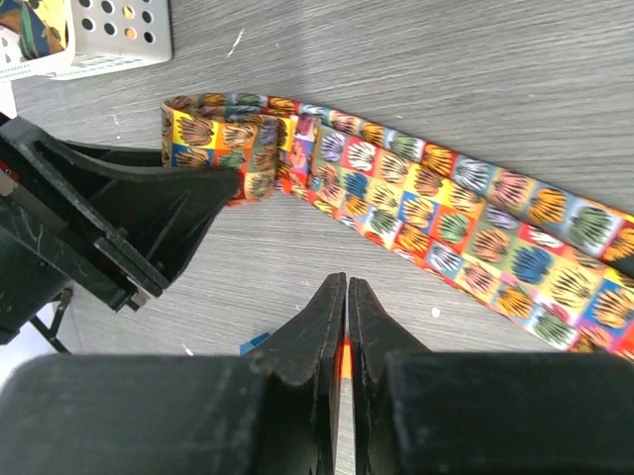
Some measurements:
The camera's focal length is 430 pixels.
Q1. Which sits closer to the camera, the spot at pixel (605, 295) or the spot at pixel (507, 166), in this frame?
A1. the spot at pixel (605, 295)

Q2. Which sits closer to the camera, the spot at pixel (490, 113) or the spot at pixel (7, 224), in this frame?
A2. the spot at pixel (7, 224)

Q3. Which sits closer to the camera, the spot at pixel (1, 318) or the spot at pixel (446, 235), in this frame?
A3. the spot at pixel (1, 318)

Q4. How far is the spot at pixel (191, 108) from where the picture was taken? Measure in inches.
A4. 10.2 inches

